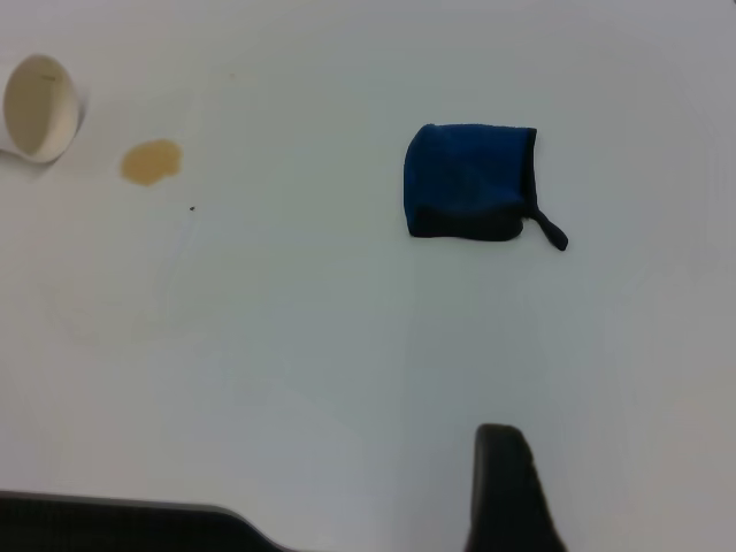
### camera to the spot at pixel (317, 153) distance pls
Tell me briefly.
Close to 63.3 cm.

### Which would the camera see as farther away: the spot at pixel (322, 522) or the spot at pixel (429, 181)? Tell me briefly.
It's the spot at pixel (429, 181).

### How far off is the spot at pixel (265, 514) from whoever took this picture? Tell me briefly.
46.7 cm from the camera.

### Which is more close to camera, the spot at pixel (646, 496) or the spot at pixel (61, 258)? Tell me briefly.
the spot at pixel (646, 496)

